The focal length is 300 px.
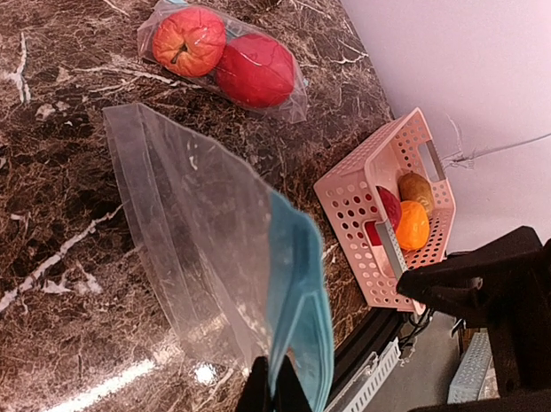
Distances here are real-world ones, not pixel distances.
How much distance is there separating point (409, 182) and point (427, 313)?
251 mm

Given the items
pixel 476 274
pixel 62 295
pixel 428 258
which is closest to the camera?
pixel 476 274

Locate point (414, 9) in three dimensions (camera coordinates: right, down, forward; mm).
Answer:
(318, -443, 540)

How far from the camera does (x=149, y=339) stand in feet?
0.67

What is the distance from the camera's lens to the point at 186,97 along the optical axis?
267mm

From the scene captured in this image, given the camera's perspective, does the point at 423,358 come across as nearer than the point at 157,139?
No

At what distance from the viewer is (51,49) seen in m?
0.18

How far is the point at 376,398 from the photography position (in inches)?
14.95

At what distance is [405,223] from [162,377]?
1.244 ft

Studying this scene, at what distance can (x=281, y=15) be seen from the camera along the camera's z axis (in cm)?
40.2

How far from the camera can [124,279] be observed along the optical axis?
0.661 feet

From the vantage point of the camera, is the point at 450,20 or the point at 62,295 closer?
the point at 62,295

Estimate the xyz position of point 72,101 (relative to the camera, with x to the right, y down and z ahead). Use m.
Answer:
(-0.159, -0.083, 0.192)

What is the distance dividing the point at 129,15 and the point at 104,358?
12.00 inches

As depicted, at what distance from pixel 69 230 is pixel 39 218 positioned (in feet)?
0.08

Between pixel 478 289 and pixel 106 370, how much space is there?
0.830ft

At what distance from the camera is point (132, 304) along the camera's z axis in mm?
201

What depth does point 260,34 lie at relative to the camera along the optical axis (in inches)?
9.68

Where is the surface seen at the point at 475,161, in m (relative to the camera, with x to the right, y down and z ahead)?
(0.446, -0.098, 0.575)

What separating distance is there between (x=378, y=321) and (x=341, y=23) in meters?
0.56

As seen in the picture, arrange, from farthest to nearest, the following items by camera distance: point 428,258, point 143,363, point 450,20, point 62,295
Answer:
1. point 450,20
2. point 428,258
3. point 143,363
4. point 62,295

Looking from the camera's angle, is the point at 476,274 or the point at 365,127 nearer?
the point at 476,274

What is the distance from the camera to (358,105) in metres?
0.49
